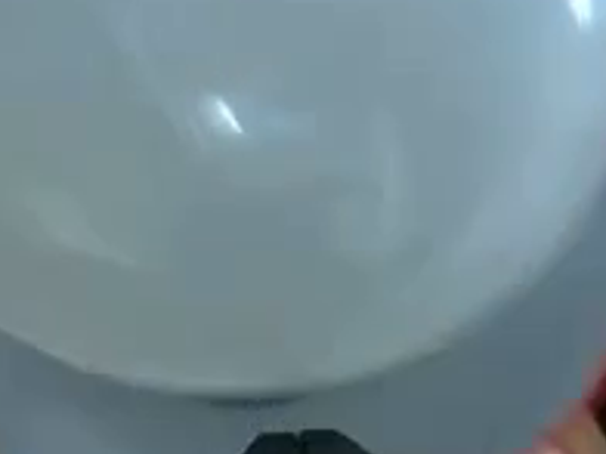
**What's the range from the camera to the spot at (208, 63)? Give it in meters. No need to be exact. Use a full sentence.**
The spot at (208, 63) appears at a camera distance of 0.11 m.

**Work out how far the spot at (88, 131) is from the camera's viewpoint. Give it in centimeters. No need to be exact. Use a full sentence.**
The spot at (88, 131) sits 11 cm from the camera.

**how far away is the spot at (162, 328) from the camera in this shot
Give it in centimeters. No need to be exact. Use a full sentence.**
The camera is separated from the spot at (162, 328) by 11 cm.

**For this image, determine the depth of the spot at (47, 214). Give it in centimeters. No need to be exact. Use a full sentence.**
The spot at (47, 214) lies at roughly 11 cm from the camera.

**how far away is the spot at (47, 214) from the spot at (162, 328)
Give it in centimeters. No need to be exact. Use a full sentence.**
The direct distance between the spot at (162, 328) and the spot at (47, 214) works out to 2 cm.

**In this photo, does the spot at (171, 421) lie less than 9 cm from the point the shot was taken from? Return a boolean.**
False

